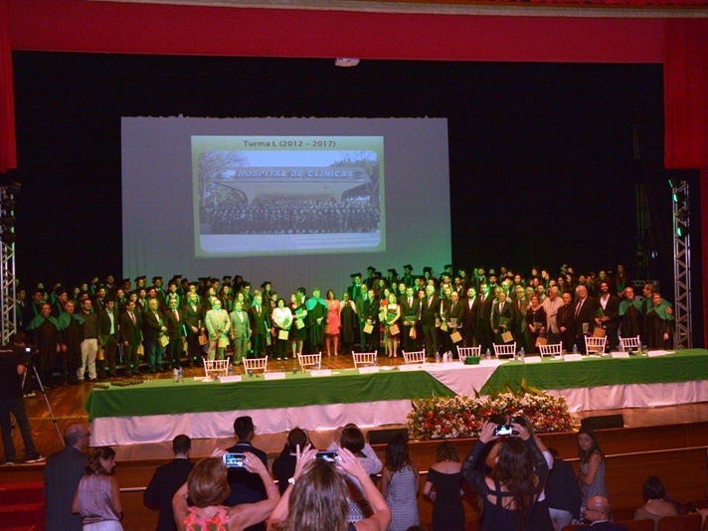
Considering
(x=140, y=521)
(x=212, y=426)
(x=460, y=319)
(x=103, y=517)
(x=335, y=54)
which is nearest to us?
(x=103, y=517)

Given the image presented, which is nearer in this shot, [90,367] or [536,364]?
[536,364]

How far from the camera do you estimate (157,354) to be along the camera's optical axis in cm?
1478

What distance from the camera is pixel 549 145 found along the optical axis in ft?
60.9

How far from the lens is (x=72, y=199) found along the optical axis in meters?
16.2

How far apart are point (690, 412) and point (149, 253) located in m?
10.6

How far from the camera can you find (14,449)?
8.53 meters

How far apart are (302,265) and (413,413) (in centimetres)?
904

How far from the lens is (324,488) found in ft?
8.94

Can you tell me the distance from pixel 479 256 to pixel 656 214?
4.26 metres

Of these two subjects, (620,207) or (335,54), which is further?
(620,207)

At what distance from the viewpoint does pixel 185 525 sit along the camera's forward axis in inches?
144

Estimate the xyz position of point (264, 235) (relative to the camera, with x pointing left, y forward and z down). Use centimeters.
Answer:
(183, 1707, -62)

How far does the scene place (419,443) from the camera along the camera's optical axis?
8.60 m

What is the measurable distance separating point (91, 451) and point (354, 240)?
1241cm

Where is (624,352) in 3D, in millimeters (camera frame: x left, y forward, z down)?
(-3618, 11307, 1162)

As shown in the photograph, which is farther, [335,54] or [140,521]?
[335,54]

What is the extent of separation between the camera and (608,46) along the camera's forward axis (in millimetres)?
12819

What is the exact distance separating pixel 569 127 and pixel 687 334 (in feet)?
19.3

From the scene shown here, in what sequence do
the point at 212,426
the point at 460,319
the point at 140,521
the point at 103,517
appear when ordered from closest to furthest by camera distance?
the point at 103,517
the point at 140,521
the point at 212,426
the point at 460,319

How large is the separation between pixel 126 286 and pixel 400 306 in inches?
199

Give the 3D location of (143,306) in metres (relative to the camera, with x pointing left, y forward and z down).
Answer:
(3.64, 14.52, 0.71)

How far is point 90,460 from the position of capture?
5.31 meters
